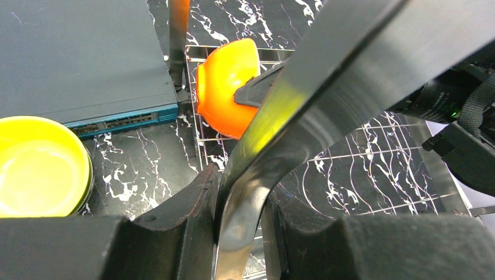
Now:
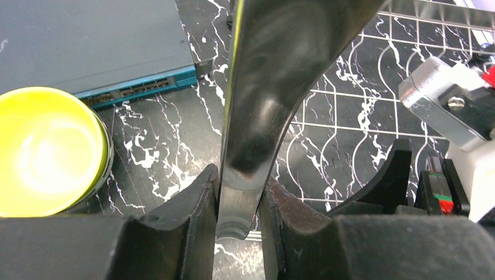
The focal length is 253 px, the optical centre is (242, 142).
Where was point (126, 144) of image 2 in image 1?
[105, 178]
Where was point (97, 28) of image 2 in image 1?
[90, 68]
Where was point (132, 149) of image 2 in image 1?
[110, 182]
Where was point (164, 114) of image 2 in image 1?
[144, 151]
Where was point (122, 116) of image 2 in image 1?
[103, 151]
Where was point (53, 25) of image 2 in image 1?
[47, 62]
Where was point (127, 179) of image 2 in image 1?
[103, 212]
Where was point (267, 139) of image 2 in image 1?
moved
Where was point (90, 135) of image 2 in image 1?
[73, 164]
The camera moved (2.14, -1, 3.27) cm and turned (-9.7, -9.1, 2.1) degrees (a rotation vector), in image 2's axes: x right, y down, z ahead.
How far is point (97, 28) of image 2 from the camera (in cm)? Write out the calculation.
In image 1: (90, 68)
Lens distortion: small
Corrected for the turn = (90, 68) rotated by (9.7, 9.1, -2.1) degrees = (130, 32)
Parallax in x = 130 - 97 = 33 px
Pixels from centre = 130 - 242 = -112 px
Depth = (focal length * move right - pixels from centre * move ahead) / parallax = (253 * 2.14 - (-112) * 3.27) / 33 = (541.42 - (-366.24)) / 33 = 907.66 / 33 = 27.5 cm
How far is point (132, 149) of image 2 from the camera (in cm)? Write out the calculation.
In image 1: (110, 182)
Lens distortion: small
Corrected for the turn = (110, 182) rotated by (9.7, 9.1, -2.1) degrees = (160, 141)
Parallax in x = 160 - 132 = 28 px
Pixels from centre = 160 - 242 = -82 px
Depth = (focal length * move right - pixels from centre * move ahead) / parallax = (253 * 2.14 - (-82) * 3.27) / 28 = (541.42 - (-268.14)) / 28 = 809.56 / 28 = 28.9 cm
